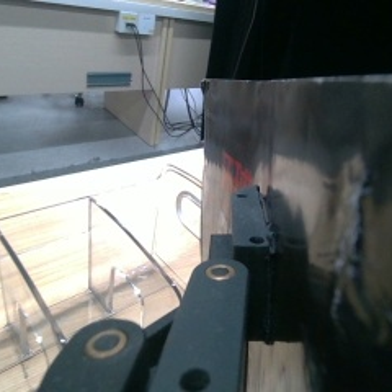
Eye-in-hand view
Please identify which of the point at 298,273 and the point at 260,208 is nearest the camera.
Answer:
The point at 298,273
Please verify whether the lens is less than 10 in from the point at 48,250. Answer yes or no.
Answer:
No
What is the distance between the camera and the point at 175,95? No need to be exact.
Answer:
83 in
Which is the more faraway one, the point at 190,159 or the point at 14,181?
Answer:
The point at 14,181
